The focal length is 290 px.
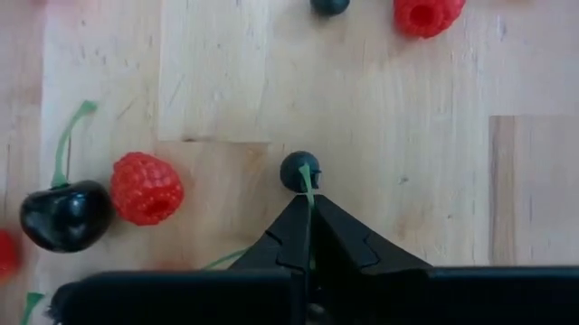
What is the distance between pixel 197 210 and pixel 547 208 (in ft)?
0.452

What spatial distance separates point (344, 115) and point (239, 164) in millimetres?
45

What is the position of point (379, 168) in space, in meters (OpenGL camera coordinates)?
(0.036, -0.002, -0.115)

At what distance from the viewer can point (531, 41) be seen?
116 mm

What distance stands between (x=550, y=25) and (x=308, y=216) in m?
0.124

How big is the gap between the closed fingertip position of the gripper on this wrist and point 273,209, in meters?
0.017

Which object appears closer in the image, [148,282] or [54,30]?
[148,282]

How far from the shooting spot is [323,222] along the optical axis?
0.290 ft

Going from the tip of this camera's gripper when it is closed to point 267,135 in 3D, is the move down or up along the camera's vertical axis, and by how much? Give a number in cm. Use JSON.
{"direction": "up", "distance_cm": 2.9}

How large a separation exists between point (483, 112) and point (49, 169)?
0.563 feet

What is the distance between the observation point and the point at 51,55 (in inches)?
4.51

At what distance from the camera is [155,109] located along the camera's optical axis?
4.51 inches

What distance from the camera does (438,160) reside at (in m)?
0.116

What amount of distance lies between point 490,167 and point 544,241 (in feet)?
0.119

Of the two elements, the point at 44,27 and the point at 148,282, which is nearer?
the point at 148,282

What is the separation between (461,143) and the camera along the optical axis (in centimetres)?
11.6

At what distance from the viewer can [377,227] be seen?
115 millimetres

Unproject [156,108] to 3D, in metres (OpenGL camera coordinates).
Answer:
(-0.051, 0.021, -0.115)

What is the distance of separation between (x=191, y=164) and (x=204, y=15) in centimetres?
5.9

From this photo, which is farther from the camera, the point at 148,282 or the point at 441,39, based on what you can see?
the point at 441,39

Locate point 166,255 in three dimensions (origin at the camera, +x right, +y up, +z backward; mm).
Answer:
(-47, -36, -113)

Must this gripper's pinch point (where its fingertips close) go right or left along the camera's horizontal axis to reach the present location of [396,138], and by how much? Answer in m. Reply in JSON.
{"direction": "right", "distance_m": 0.032}

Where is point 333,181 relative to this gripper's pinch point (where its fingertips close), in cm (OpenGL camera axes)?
(0.7, 1.1, -0.6)

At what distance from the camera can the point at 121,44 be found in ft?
0.377

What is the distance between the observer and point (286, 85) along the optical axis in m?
0.115
